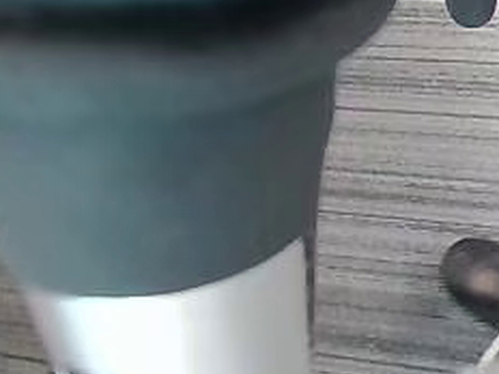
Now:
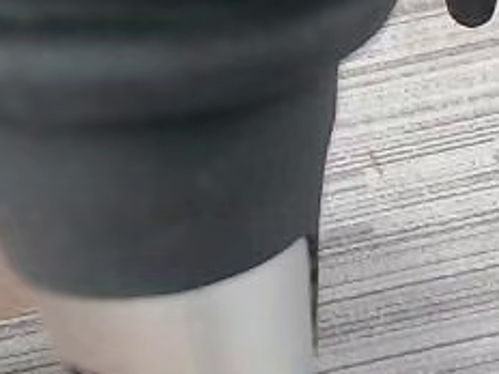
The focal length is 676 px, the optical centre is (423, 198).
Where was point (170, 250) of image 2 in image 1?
on the gripper
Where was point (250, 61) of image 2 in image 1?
on the gripper
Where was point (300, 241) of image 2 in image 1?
on the gripper
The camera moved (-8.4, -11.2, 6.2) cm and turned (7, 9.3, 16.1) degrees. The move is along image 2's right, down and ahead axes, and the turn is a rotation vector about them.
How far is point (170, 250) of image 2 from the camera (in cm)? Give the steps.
In image 1: it moves with the camera, so can't triangulate
Depth by eye ≈ 6.0 cm
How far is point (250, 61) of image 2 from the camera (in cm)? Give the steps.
In image 1: it moves with the camera, so can't triangulate
Depth by eye ≈ 5.4 cm
